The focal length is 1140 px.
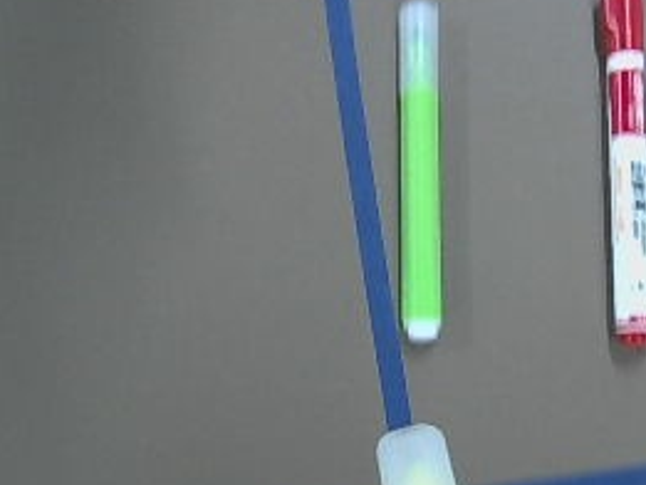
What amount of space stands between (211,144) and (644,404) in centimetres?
20.6

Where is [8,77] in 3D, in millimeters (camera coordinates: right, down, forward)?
(-130, -68, 498)

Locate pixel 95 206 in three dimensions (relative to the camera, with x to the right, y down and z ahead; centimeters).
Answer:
(-9.3, -1.4, 48.3)

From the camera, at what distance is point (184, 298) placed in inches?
18.56

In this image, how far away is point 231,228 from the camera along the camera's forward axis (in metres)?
0.474

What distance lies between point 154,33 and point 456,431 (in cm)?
20.8

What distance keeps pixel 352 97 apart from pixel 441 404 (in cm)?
13.1

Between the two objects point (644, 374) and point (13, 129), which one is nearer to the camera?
point (644, 374)

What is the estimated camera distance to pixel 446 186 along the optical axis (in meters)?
0.467

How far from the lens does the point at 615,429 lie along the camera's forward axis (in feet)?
1.444

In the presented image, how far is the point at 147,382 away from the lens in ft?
1.532

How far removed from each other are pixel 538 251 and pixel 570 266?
0.014m

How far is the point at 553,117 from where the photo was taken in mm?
466

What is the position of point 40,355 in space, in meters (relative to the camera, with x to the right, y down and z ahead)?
(-0.115, 0.046, 0.474)

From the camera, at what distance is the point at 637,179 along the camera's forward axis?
443 mm

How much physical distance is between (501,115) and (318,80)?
7.7cm

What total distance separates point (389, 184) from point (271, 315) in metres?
0.072

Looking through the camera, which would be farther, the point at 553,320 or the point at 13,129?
the point at 13,129

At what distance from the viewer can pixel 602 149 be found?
461 mm

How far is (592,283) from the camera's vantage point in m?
0.452
